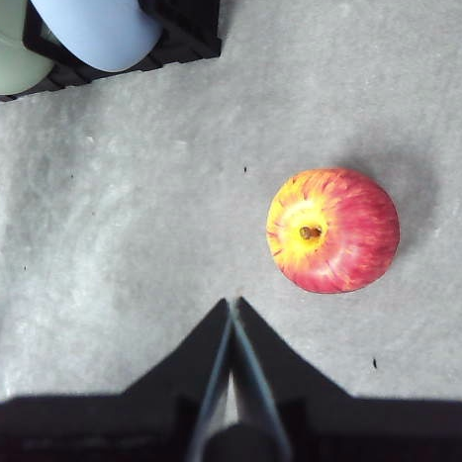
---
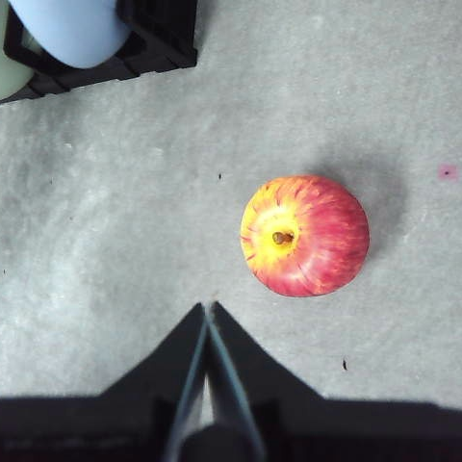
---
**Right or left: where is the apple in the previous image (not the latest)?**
right

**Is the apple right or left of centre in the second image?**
right

